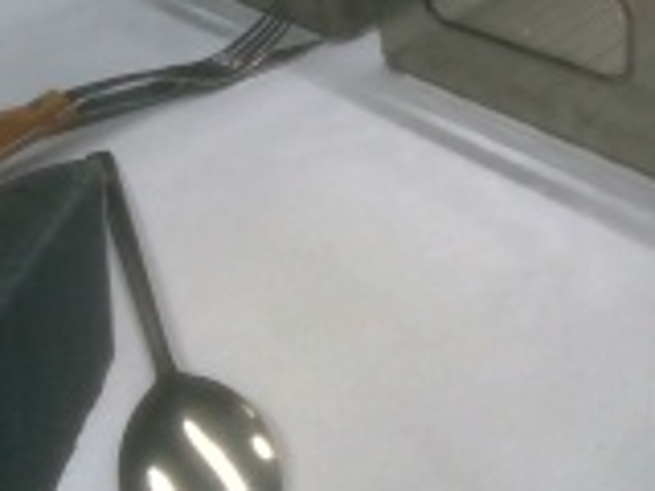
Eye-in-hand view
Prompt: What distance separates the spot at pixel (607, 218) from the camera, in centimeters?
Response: 26.7 centimeters

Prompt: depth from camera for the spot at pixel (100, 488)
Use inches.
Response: 8.7 inches

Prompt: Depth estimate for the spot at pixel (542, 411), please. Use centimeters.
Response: 21.9 centimeters

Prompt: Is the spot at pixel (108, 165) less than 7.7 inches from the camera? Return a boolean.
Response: false

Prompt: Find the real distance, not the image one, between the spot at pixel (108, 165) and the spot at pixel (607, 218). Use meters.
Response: 0.177 meters

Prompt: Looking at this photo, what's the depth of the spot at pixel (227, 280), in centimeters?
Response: 27.2 centimeters

